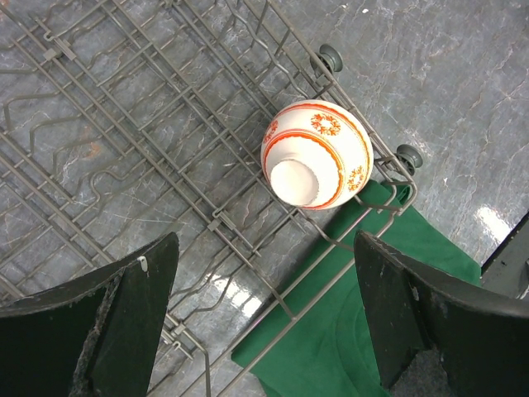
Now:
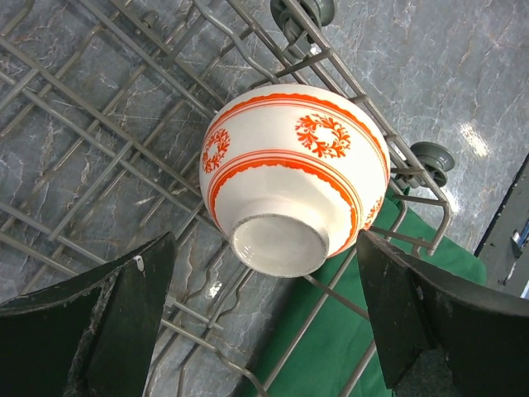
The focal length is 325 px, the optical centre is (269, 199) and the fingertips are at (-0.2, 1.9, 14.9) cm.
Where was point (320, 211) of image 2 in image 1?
[318, 162]
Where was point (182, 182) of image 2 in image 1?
[252, 157]
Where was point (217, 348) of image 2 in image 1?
[256, 269]
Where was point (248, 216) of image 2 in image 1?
[280, 160]
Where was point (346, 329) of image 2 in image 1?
[347, 279]
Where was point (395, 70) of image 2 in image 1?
[410, 108]
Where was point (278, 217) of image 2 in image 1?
[294, 161]
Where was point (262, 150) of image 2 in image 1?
[291, 129]
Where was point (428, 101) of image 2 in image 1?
[439, 132]
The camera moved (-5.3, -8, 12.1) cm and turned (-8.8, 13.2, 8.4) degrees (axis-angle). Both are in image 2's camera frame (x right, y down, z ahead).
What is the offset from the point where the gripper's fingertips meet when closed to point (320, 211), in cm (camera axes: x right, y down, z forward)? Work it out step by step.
Match in image 1: (318, 162)
Lens distortion: small
With the camera's turn undone = (318, 162) rotated by (8.8, -13.2, -8.4) degrees = (233, 109)
Parallax in y = 109 - 211 = -102 px
Pixels from centre = 109 - 199 = -90 px
Depth = (focal length × move down - pixels from centre × move ahead) / parallax = (325 × (-8) - (-90) × 12.1) / (-102) = (-2600 - (-1089)) / (-102) = -1511 / (-102) = 14.8 cm
Right of the camera = (x - centre x) × depth / focal length = (320 - 269) × 14.8 / 325 = 2.3 cm
Down from the camera = (y - centre y) × depth / focal length = (211 - 199) × 14.8 / 325 = 0.5 cm
Offset = (right, down, depth) - fingertips = (2.3, 0.5, 14.8) - (-0.2, 1.9, 14.9) = (2.5, -1.4, -0.1) cm
Between the fingers? maybe
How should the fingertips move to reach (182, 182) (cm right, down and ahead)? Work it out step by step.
Match in image 1: (252, 157)
Lens distortion: small
With the camera's turn undone = (252, 157) rotated by (8.8, -13.2, -8.4) degrees = (162, 111)
Parallax in y = 111 - 182 = -71 px
Pixels from centre = 111 - 199 = -88 px
Depth = (focal length × move down - pixels from centre × move ahead) / parallax = (325 × (-8) - (-88) × 12.1) / (-71) = (-2600 - (-1064.8)) / (-71) = -1535.2 / (-71) = 21.6 cm
Right of the camera = (x - centre x) × depth / focal length = (182 - 269) × 21.6 / 325 = -5.8 cm
Down from the camera = (y - centre y) × depth / focal length = (182 - 199) × 21.6 / 325 = -1.1 cm
Offset = (right, down, depth) - fingertips = (-5.8, -1.1, 21.6) - (-0.2, 1.9, 14.9) = (-5.6, -3.0, 6.7) cm
Between the fingers? no
